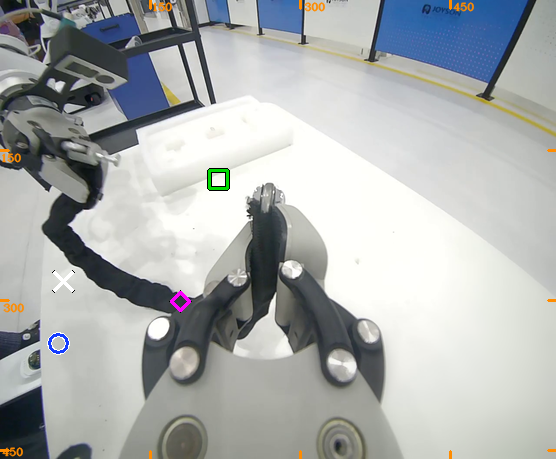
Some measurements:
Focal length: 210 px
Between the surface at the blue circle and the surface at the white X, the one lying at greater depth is the surface at the white X.
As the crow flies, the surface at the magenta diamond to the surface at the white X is 0.20 meters.
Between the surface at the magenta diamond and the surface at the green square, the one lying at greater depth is the surface at the green square.
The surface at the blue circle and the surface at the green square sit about 0.34 meters from each other.
